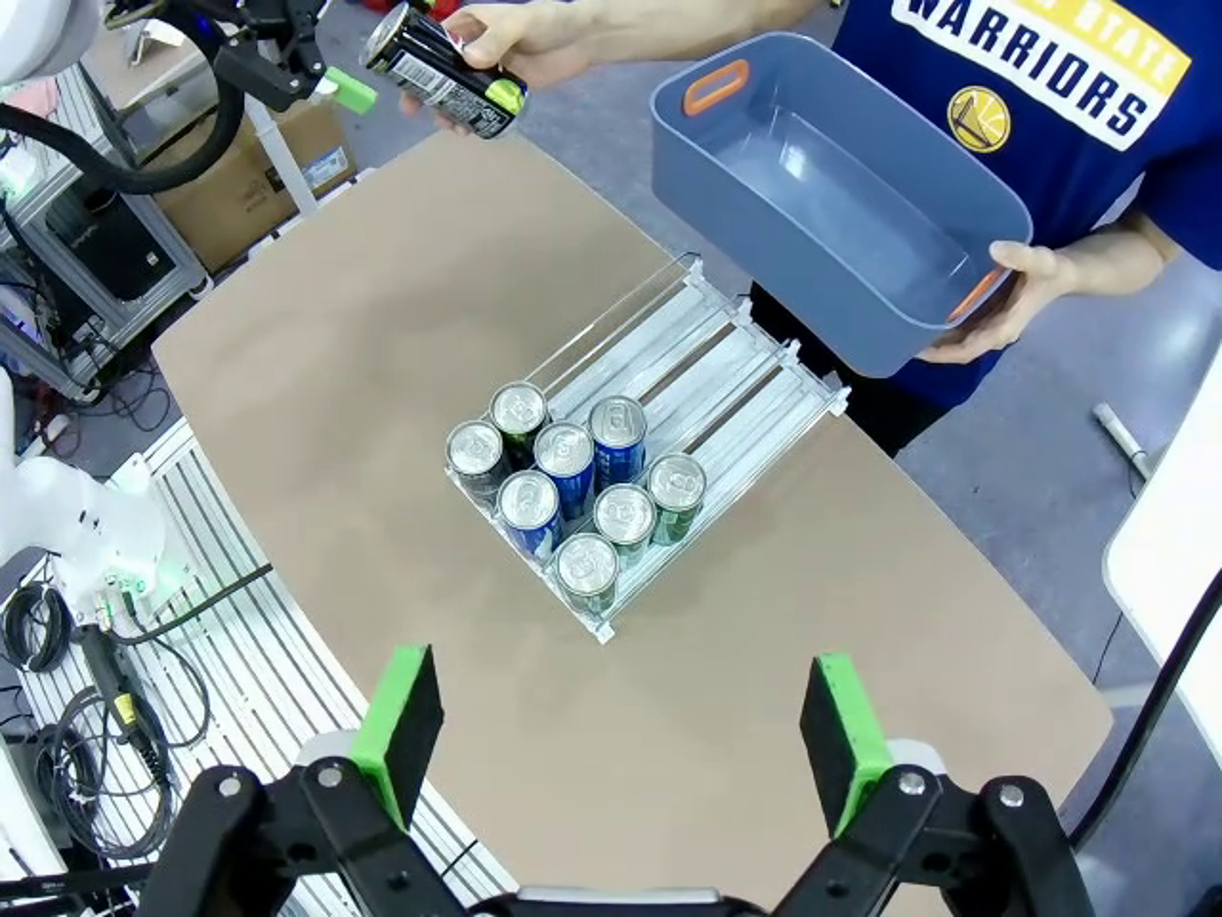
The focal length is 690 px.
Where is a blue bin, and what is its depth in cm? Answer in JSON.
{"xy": [854, 209], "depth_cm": 54.0}
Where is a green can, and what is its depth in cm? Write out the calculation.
Position in the image: (676, 476)
Opposite edges: (653, 499), (703, 499)
Size in pixels = 703 - 653 = 50 px
Actual size ≈ 4.2 cm
Distance from the camera = focal length * actual size / size in pixels = 690 * 4.2 / 50 = 58.0 cm
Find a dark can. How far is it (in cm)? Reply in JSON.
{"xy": [409, 48], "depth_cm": 36.0}
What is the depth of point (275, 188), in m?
1.755
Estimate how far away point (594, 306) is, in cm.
79.6
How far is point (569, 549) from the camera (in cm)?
55.8
